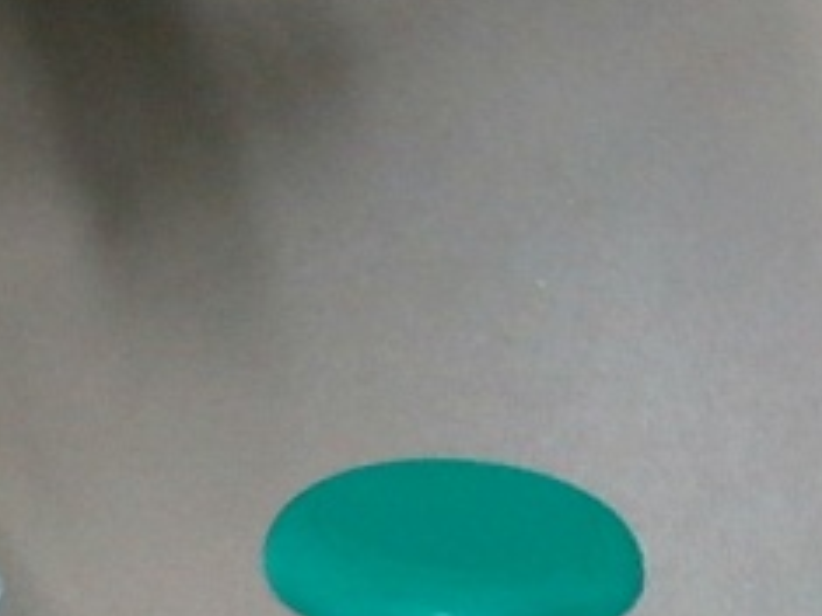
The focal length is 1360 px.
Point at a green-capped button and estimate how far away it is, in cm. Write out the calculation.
Position in the image: (404, 554)
Endpoints: (267, 558), (638, 558)
Size in pixels = 638 - 267 = 371 px
Physical size ≈ 3.6 cm
Distance = focal length × physical size / size in pixels = 1360 × 3.6 / 371 = 13.2 cm
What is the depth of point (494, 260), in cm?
37.5
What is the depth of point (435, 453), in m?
0.380
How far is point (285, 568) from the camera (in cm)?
13.1
